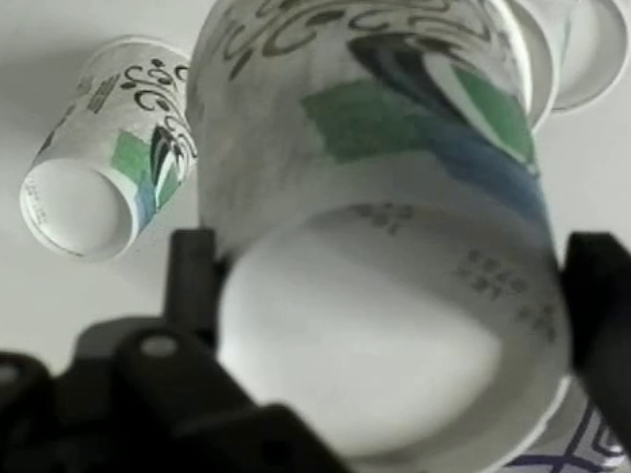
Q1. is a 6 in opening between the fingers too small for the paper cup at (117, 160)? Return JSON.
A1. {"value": false}

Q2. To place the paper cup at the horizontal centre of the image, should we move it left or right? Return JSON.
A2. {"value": "right"}

